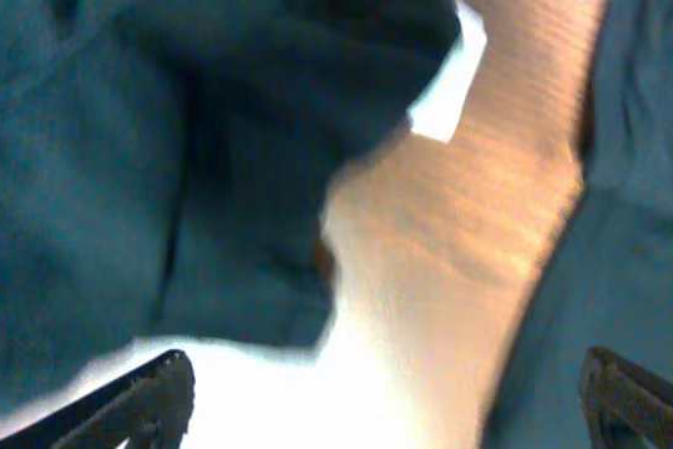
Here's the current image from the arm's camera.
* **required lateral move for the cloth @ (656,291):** right
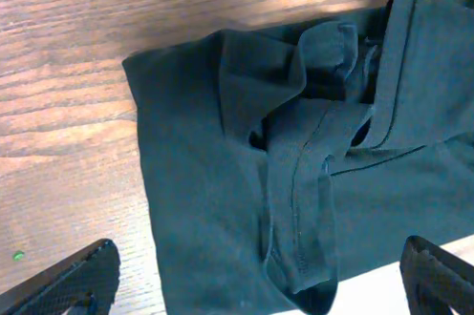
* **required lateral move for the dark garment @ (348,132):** right
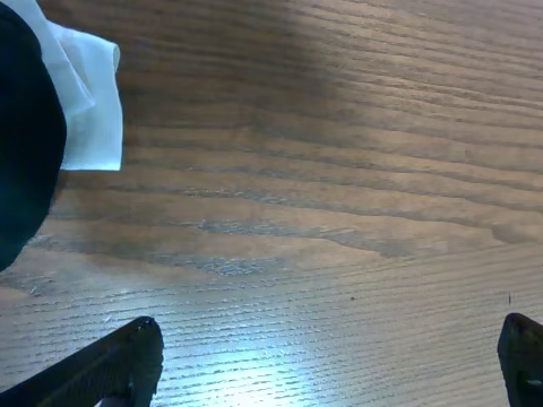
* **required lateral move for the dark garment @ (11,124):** left
